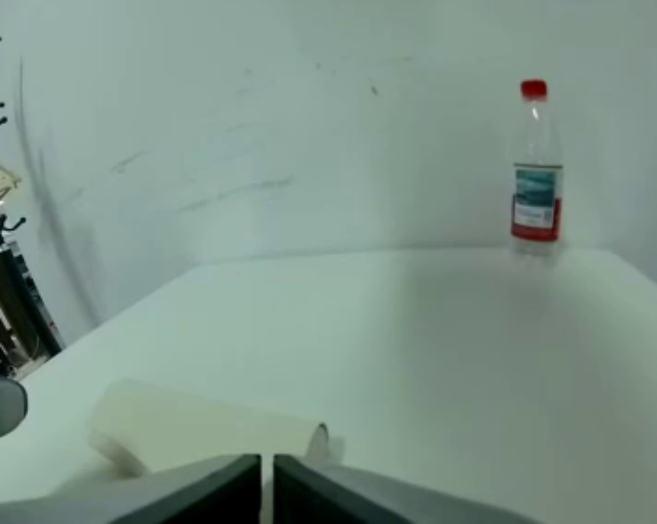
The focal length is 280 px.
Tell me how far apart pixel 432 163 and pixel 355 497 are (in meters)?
0.46

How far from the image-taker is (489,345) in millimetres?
230

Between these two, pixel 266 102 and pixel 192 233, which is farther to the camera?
pixel 192 233

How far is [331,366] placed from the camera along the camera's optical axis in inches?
9.15

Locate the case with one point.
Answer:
[202,428]

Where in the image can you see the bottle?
[534, 189]

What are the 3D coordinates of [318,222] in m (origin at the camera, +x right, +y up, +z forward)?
(-0.017, 0.072, 0.513)

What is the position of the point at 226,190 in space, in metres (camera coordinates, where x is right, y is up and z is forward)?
(-0.200, 0.149, 0.536)

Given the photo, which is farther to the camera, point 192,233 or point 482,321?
point 192,233

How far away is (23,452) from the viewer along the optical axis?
0.12 m

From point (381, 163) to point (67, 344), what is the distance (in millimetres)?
1678

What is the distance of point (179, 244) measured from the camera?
2.000ft

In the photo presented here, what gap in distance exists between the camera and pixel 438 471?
135 millimetres

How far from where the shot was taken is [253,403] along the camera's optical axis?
19.9cm

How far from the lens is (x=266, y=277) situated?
45.3 centimetres

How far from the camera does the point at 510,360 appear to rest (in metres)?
0.21

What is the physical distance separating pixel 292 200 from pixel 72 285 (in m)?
1.00

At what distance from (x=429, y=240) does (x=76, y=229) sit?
3.361 ft

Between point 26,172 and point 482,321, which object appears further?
point 26,172
